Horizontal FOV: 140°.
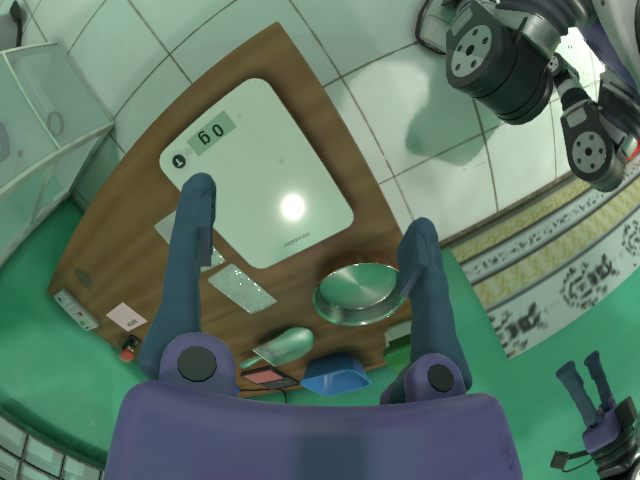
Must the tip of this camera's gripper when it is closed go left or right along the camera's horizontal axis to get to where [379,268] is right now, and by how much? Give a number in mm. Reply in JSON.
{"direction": "right", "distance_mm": 96}

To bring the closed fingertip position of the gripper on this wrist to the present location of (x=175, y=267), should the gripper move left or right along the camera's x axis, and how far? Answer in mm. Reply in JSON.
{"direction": "left", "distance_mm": 42}

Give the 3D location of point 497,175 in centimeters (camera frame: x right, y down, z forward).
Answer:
(55.7, -20.3, 67.5)

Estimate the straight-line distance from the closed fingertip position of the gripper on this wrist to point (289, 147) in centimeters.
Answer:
16.9

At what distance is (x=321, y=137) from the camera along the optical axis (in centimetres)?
28.7

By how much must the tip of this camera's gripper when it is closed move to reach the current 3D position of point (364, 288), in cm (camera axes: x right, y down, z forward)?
(7.7, 9.3, 29.1)

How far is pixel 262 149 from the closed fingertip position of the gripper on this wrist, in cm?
17.6

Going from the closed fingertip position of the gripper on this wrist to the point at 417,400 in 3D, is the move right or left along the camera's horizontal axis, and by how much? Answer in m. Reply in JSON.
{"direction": "right", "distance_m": 0.028}

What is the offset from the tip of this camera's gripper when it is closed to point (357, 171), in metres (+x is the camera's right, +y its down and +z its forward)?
(0.049, -0.072, 0.179)

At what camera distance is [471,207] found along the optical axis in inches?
29.39

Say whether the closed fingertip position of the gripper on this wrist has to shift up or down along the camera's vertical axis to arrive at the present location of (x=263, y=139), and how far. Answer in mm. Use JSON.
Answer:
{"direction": "up", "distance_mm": 98}

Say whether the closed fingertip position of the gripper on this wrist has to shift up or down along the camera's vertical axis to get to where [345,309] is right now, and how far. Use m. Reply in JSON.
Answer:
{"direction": "down", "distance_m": 0.136}

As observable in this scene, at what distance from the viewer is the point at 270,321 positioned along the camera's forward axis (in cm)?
49.6

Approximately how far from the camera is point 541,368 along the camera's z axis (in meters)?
0.401

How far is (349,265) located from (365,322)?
0.481 feet

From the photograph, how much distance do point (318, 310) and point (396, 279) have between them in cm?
13.8

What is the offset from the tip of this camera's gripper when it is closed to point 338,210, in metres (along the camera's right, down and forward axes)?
(0.026, -0.025, 0.192)

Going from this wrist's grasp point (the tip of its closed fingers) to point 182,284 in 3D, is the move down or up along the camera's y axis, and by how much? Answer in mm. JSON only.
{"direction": "down", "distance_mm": 25}

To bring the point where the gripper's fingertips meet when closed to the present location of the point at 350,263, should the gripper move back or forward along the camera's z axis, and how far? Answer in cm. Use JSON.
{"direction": "forward", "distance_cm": 22.8}

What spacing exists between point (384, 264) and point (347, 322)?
0.145 meters
